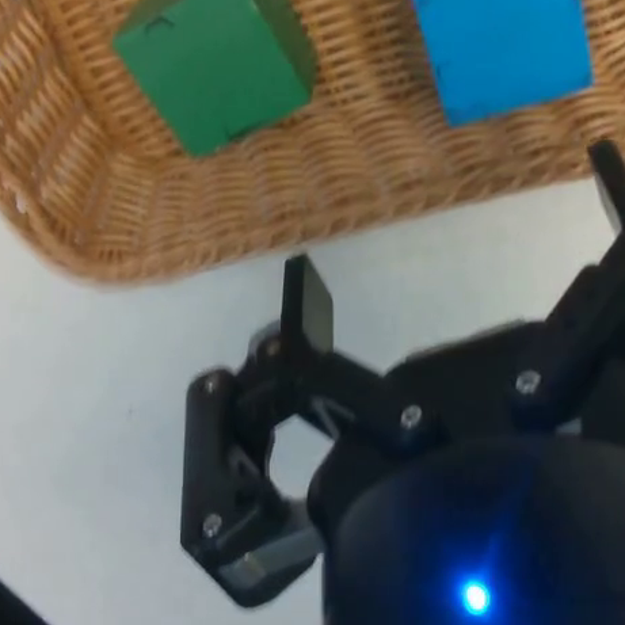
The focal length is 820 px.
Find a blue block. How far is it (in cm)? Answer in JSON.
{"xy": [500, 44], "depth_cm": 18.6}
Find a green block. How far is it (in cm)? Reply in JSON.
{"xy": [216, 61], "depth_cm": 27.9}
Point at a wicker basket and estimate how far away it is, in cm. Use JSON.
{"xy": [105, 193], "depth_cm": 34.4}
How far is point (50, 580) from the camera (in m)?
0.578
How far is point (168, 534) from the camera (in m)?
0.542
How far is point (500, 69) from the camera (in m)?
0.189
